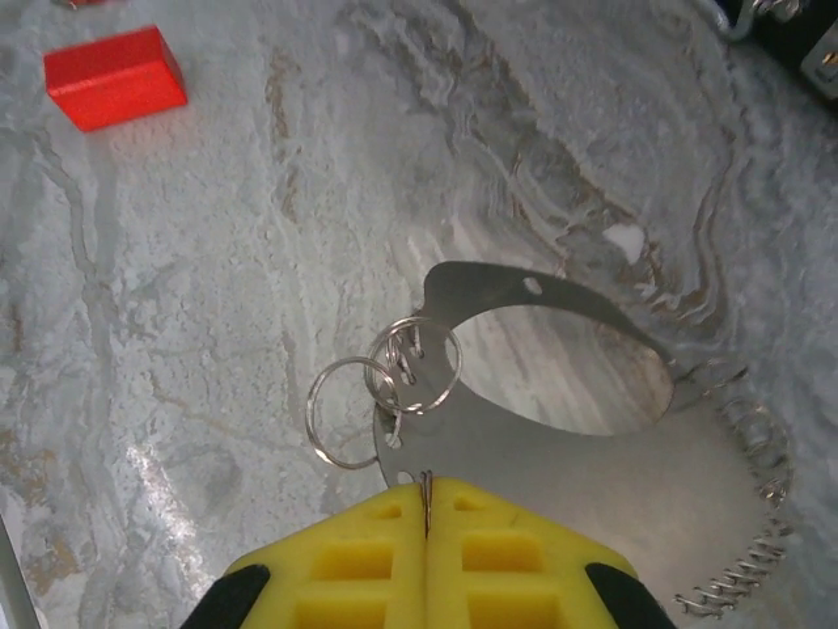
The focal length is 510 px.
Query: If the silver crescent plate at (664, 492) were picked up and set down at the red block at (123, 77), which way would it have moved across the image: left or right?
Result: Left.
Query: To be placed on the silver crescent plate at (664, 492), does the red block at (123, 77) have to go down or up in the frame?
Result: Down.
